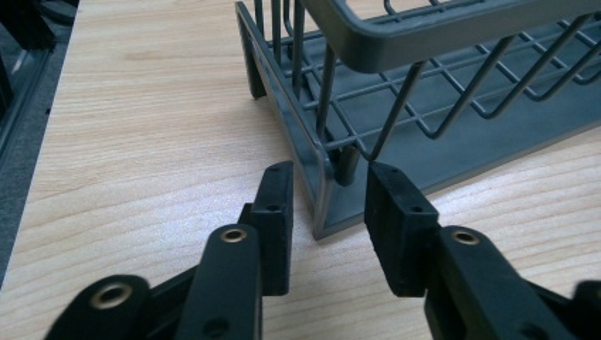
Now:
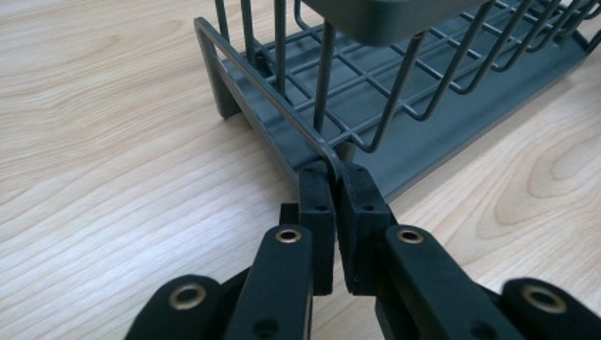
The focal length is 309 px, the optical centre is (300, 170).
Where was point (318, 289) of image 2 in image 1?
on the gripper
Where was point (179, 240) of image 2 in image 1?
[525, 226]
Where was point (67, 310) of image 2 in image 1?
hidden
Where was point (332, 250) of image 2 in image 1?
on the gripper
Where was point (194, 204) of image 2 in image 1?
[533, 198]
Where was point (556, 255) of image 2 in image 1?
out of view
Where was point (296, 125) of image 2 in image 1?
moved
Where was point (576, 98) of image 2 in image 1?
out of view
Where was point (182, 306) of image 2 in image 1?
on the gripper
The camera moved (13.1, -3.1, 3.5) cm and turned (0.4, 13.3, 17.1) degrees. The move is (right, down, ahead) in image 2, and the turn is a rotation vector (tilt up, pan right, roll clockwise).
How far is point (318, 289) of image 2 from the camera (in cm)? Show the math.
In image 1: it moves with the camera, so can't triangulate
Depth by eye ≈ 7.8 cm
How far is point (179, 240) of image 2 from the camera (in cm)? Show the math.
In image 1: (525, 226)
Lens distortion: small
Without the rotation = (525, 226) rotated by (-0.4, -13.3, -17.1) degrees = (436, 171)
Disparity in x = 436 - 179 = 257 px
Pixels from centre = 436 - 300 = 136 px
Depth = (focal length × move right - pixels from centre × move ahead) / disparity = (309 × 13.1 - 136 × 3.5) / 257 = (4047.9 - 476) / 257 = 3571.9 / 257 = 13.9 cm
